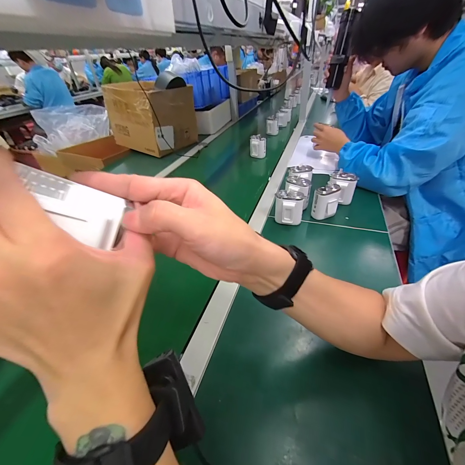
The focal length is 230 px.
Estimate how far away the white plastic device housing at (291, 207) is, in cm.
59.7
